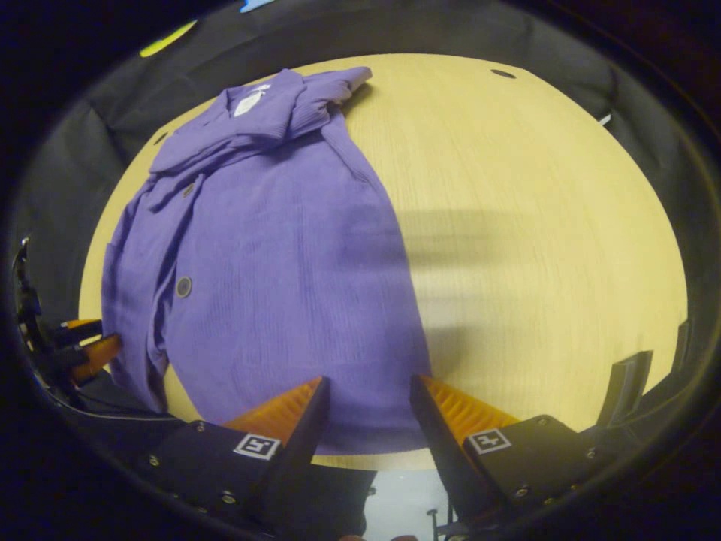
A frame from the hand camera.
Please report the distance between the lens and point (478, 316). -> It's about 133 millimetres away.
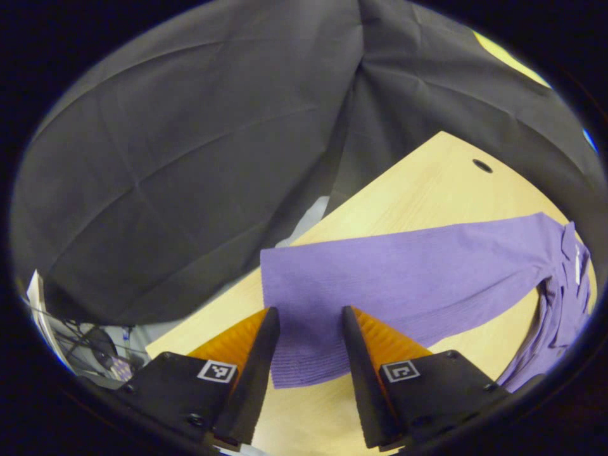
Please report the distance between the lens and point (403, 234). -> It's about 199 millimetres away.
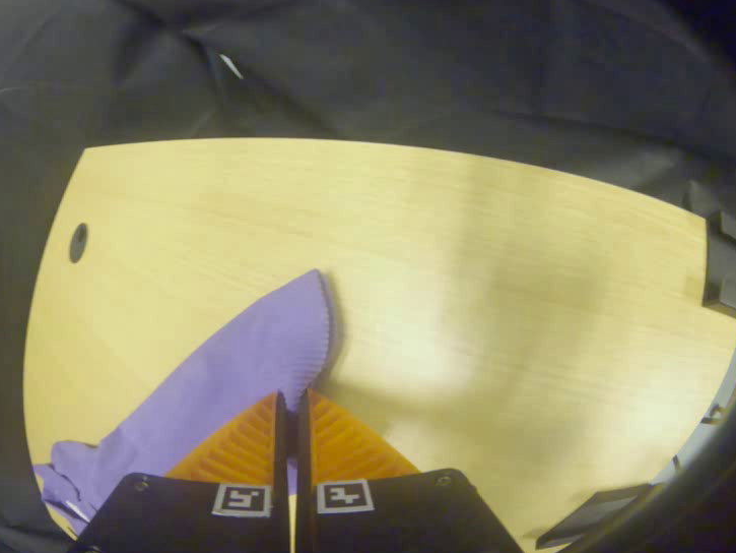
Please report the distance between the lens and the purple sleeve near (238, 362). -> It's about 167 millimetres away.
